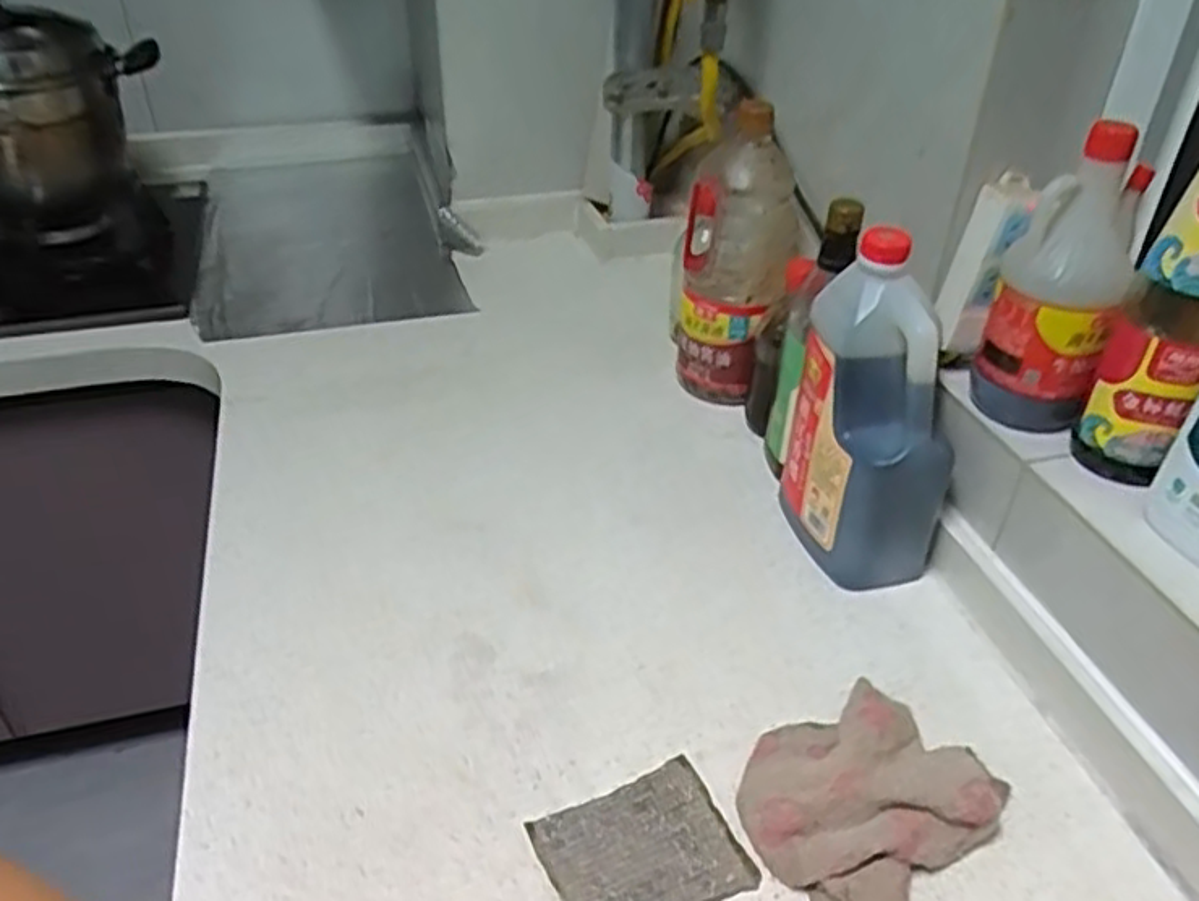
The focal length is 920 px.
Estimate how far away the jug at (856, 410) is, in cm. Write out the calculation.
Edge pixels: (906, 230), (844, 589)
Actual size ≈ 28.5 cm
Apparent size = sqrt((906 - 844)^2 + (589 - 230)^2) = 364 px
Distance from the camera = focal length * actual size / apparent size = 920 * 28.5 / 364 = 72.0 cm
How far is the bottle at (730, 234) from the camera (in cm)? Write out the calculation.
Edge pixels: (765, 101), (714, 405)
Actual size ≈ 31.1 cm
Apparent size = sqrt((765 - 714)^2 + (405 - 101)^2) = 308 px
Distance from the camera = focal length * actual size / apparent size = 920 * 31.1 / 308 = 92.9 cm
